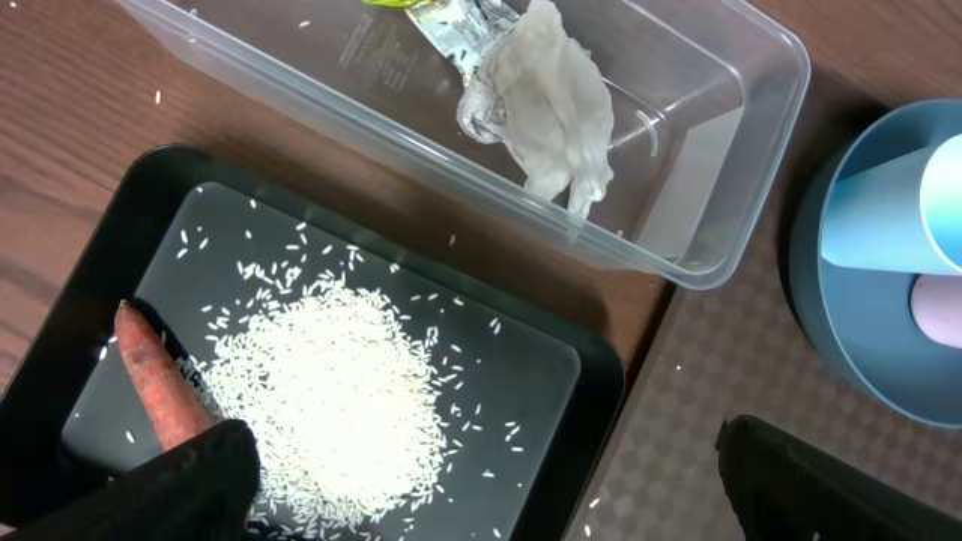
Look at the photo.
Would rotating the camera to the right push the carrot further from the centre of view?
=> Yes
Which word, left or right, makes 'the carrot is not to the ___ of the gripper' false from the camera's view?
=> Left
Sorting the image centre and the blue plate near (869, 340) by x ascending, which comes first, the object or the centre?
=> The centre
